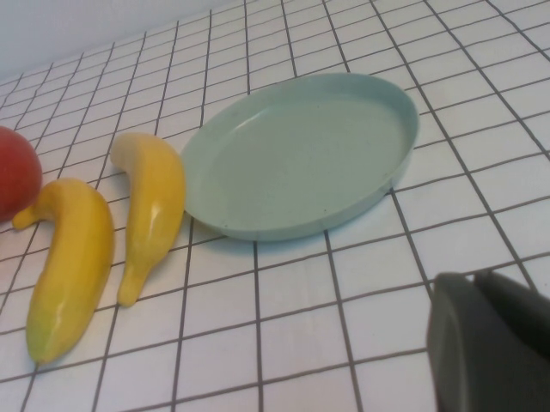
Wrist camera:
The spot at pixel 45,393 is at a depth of 31.9 centimetres.
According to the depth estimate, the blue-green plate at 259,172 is 42.3 centimetres from the camera.
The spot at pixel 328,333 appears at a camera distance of 29.0 centimetres.
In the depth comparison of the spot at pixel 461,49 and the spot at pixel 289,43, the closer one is the spot at pixel 461,49.
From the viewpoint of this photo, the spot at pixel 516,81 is 41.6 centimetres away.
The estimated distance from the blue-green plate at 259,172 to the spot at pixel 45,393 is 21.8 centimetres.
